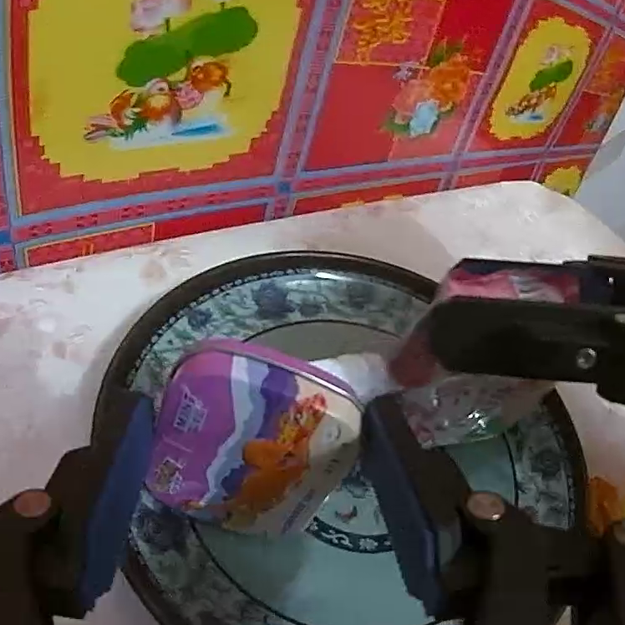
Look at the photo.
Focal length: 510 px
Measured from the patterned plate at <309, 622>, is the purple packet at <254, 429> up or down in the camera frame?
up
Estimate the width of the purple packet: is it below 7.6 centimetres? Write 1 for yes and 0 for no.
1
